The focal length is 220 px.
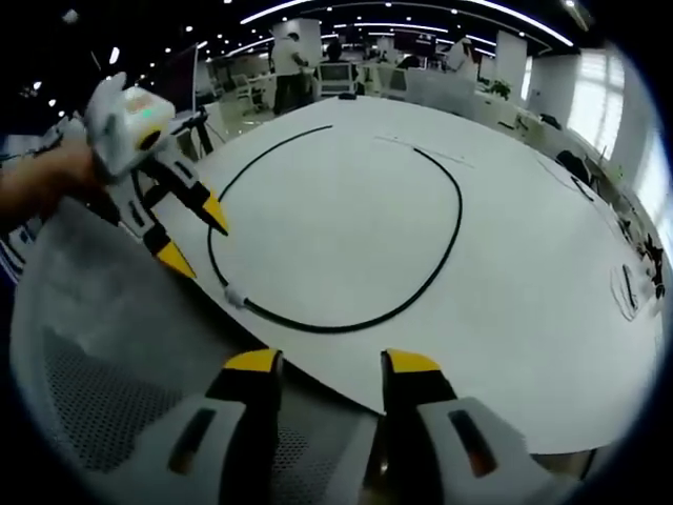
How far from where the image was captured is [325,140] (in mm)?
559

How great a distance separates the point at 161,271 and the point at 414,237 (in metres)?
0.42

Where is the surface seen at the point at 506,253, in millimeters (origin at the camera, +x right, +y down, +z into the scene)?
(280, -4, 288)

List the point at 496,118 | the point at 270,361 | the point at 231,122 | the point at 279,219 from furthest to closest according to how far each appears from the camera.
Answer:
the point at 231,122, the point at 496,118, the point at 279,219, the point at 270,361

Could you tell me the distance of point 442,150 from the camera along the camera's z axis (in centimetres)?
51.5

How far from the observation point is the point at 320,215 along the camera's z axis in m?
0.35

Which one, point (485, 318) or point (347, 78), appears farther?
point (347, 78)

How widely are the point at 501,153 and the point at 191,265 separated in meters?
0.92

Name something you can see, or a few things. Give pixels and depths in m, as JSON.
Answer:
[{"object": "gland", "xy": [233, 298], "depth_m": 0.250}]

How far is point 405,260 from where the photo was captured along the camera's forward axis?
11.42 inches

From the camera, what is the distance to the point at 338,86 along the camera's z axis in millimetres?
2362

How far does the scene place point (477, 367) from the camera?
190mm

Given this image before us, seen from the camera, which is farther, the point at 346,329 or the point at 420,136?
the point at 420,136

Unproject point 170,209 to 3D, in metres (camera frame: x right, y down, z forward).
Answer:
(-0.387, -0.107, 0.408)

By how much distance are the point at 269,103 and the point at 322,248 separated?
509.7 cm

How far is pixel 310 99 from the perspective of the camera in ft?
10.64

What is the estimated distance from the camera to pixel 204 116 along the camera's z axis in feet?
1.75

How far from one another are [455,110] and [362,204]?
122.1 cm
